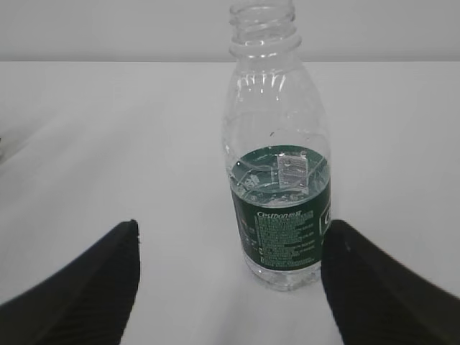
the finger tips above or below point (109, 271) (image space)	Above
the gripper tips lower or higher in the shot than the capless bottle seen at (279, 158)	Lower
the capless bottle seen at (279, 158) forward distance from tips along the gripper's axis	6.5 centimetres
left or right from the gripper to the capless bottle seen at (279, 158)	Right
